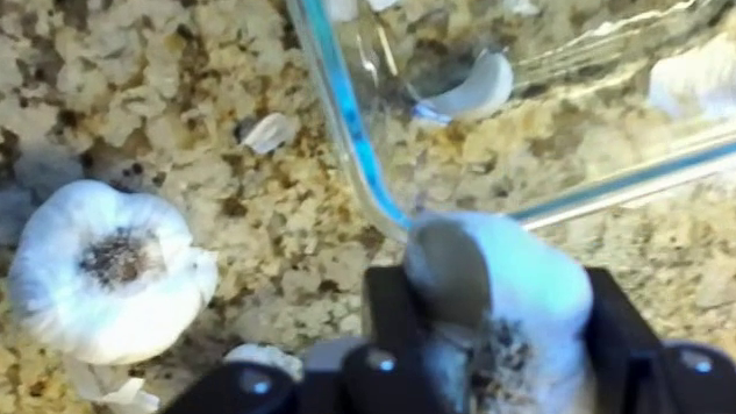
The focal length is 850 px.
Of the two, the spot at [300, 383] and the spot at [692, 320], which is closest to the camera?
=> spot at [300, 383]
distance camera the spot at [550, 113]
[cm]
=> 29.8
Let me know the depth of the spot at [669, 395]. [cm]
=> 11.7
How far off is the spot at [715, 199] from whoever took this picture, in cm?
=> 31.6
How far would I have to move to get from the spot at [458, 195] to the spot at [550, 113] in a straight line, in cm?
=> 4.2
